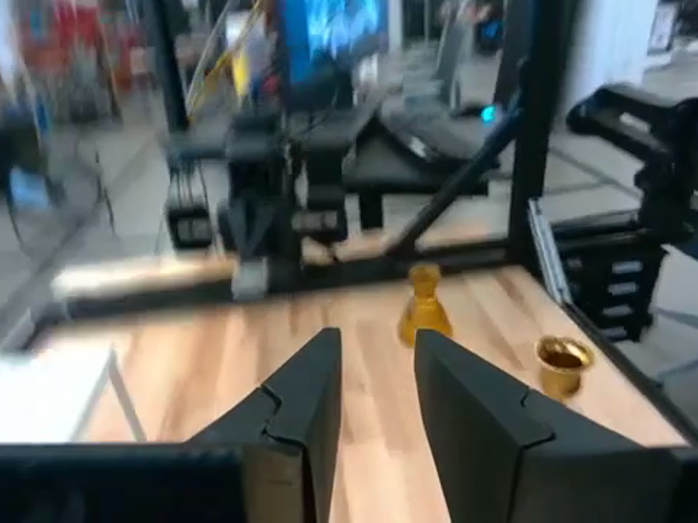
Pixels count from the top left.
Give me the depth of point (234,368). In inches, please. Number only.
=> 23
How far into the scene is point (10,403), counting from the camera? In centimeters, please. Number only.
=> 38
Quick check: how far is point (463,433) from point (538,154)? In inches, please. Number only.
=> 26
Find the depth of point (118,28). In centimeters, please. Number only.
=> 381
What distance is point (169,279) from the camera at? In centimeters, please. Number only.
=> 76
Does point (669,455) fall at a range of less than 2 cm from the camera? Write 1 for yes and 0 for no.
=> 0
